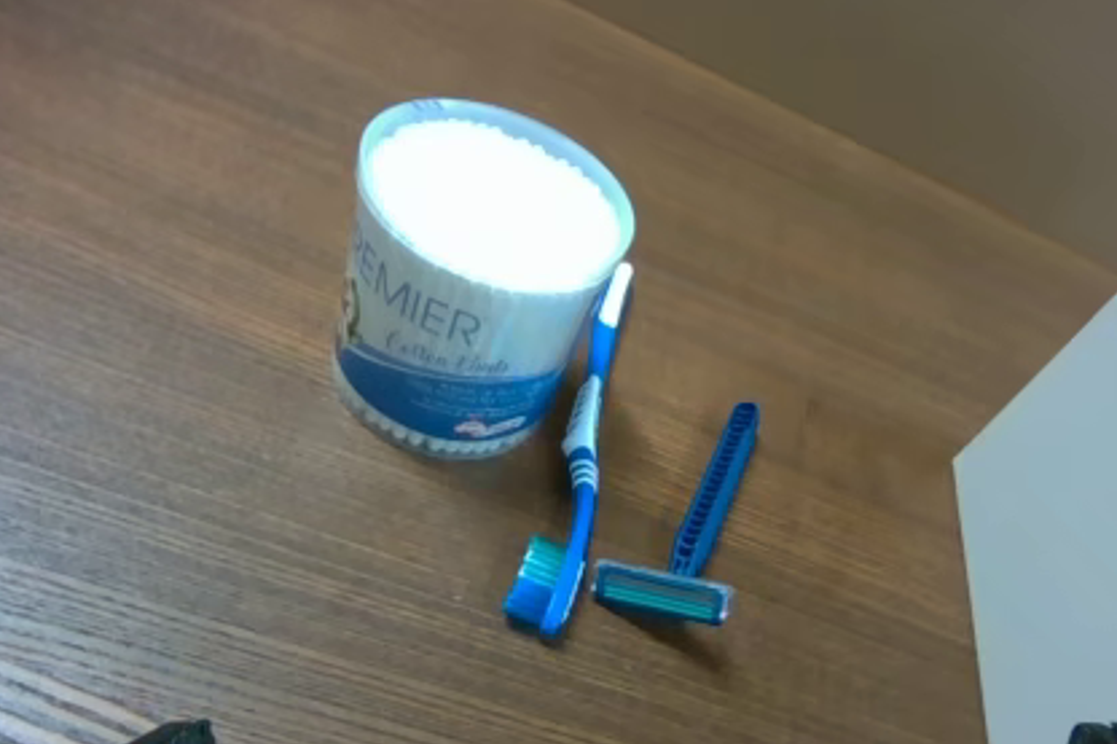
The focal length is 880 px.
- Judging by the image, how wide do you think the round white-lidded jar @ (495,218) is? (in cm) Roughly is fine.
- Roughly 7 centimeters.
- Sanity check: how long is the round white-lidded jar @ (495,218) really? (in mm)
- It's about 107 millimeters long.
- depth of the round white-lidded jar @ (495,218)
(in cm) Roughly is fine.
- About 25 centimeters.
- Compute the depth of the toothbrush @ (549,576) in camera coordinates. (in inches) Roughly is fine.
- That's 10 inches.
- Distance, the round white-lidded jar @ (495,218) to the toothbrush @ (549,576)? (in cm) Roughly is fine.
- It's about 10 centimeters.
